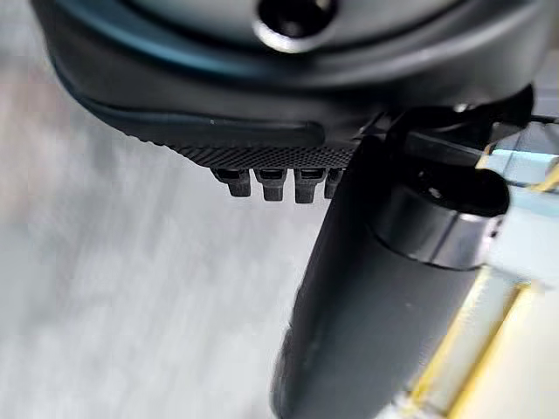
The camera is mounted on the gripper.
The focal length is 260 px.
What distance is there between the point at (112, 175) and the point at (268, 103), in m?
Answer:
Approx. 0.667 metres
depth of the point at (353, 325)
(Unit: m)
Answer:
Approx. 0.072 metres
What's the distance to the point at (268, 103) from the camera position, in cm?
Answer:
Approx. 5.3 centimetres
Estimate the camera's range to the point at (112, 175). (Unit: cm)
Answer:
Approx. 58.6 centimetres
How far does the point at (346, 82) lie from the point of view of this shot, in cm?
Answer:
Approx. 4.8 centimetres
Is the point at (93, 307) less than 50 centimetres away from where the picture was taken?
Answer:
No
